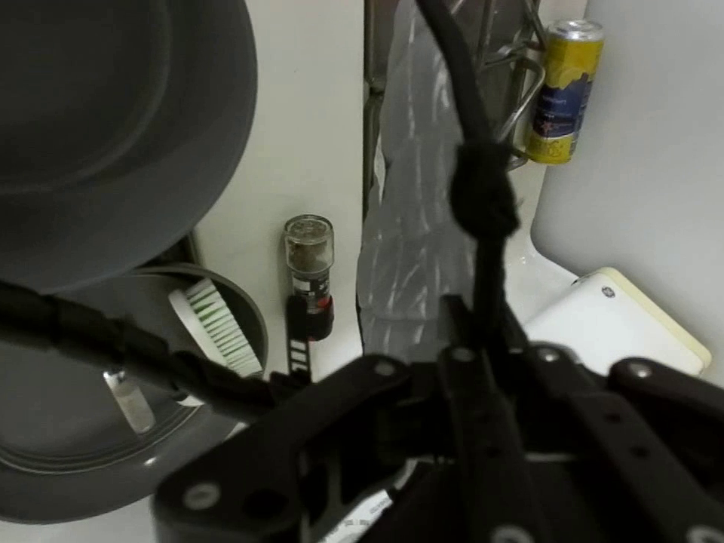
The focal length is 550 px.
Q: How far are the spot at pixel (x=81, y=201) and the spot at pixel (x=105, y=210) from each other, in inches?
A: 0.6
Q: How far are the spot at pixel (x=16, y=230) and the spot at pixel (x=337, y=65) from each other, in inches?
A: 10.4
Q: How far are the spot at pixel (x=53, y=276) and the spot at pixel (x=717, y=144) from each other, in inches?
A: 23.2
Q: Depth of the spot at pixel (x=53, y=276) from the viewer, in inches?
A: 9.4
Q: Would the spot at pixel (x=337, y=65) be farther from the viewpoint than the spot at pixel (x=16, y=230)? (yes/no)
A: yes
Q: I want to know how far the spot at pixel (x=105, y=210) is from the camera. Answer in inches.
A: 10.8
